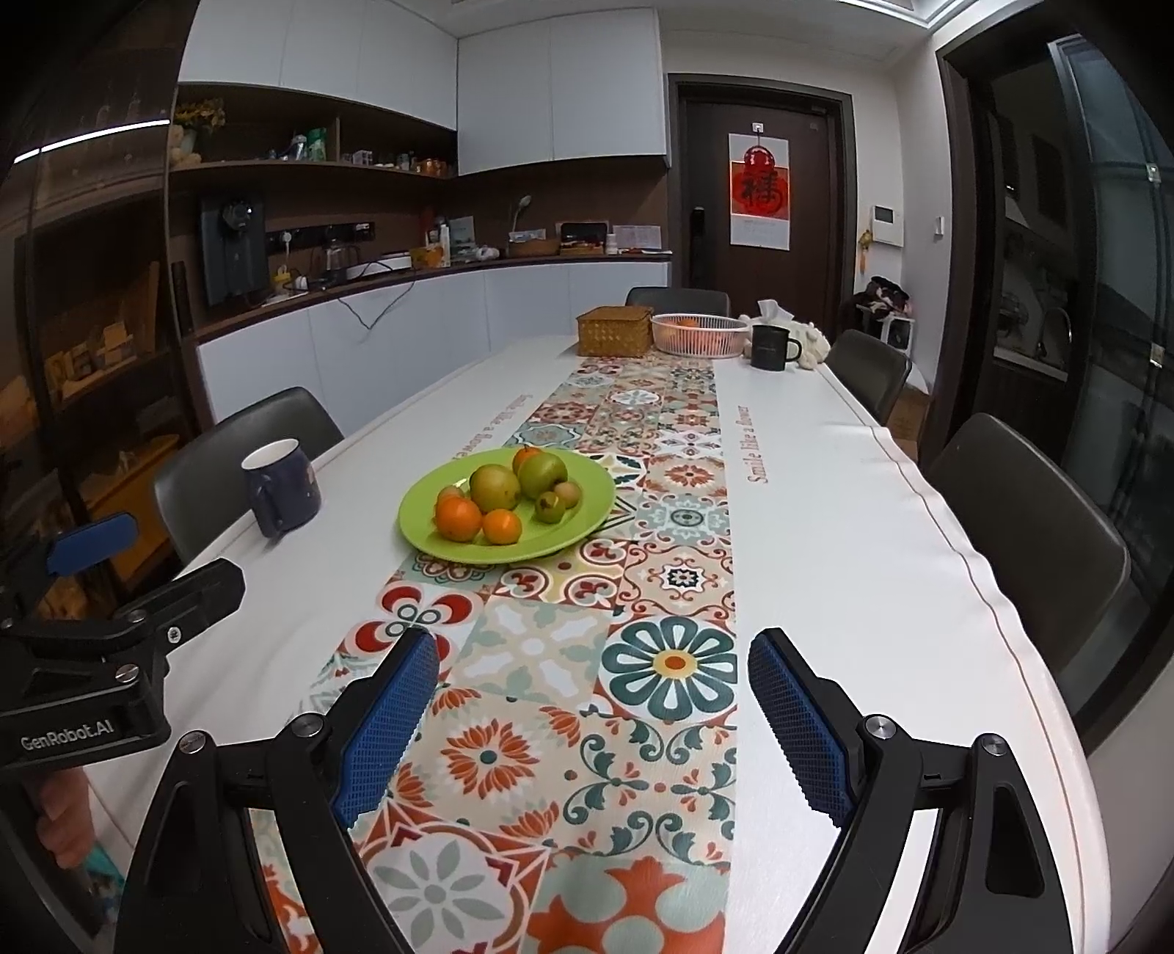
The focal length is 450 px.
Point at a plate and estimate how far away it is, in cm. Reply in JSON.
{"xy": [540, 538], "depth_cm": 39.7}
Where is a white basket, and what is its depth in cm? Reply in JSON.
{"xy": [690, 336], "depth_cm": 99.9}
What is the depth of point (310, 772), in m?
0.058
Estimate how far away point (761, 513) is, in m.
0.444
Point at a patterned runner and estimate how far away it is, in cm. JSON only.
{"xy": [556, 806], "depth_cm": 20.4}
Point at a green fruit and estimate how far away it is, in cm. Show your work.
Location: (540, 472)
Edge pixels: (521, 485), (561, 460)
Size in pixels = sqrt((561 - 521)**2 + (485 - 460)**2) = 47 px
Physical size ~ 4.7 cm
Depth = focal length * physical size / size in pixels = 450 * 4.7 / 47 = 45.0 cm
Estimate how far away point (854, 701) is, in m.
0.246
